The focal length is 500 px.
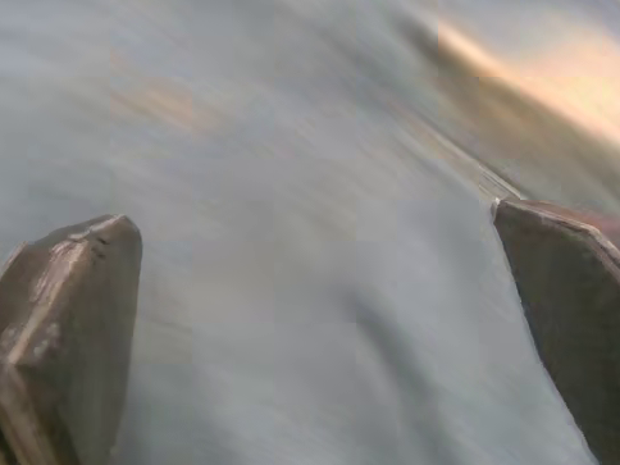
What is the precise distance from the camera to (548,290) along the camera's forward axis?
8.6 centimetres

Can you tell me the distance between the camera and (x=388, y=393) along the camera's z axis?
0.152 m

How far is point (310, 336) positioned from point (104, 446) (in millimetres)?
94

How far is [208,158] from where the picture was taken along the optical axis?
0.201 meters

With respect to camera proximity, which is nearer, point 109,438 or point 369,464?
point 109,438

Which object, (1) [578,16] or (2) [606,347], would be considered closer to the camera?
(2) [606,347]

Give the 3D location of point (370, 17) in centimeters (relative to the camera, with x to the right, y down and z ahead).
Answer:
(3.0, -10.8, 25.2)

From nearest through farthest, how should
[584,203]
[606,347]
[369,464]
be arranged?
[606,347], [369,464], [584,203]

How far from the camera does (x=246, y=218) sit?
0.185 metres

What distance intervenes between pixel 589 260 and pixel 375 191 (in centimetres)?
12.3

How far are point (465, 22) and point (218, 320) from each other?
19.5 cm

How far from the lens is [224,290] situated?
0.169 metres

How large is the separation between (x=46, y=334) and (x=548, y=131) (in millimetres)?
211

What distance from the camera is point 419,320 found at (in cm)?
16.4

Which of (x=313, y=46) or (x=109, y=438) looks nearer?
(x=109, y=438)

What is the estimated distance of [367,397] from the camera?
0.152 metres

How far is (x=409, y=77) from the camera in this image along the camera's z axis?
0.759 ft

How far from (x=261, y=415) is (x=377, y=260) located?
6.4 centimetres

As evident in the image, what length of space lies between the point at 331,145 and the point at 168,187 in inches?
2.66

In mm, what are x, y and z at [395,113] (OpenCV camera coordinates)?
(36, -52, 219)

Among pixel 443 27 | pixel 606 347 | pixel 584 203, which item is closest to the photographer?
pixel 606 347

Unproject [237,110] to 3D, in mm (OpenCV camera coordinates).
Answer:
(-32, -53, 215)

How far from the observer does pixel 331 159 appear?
0.667 ft
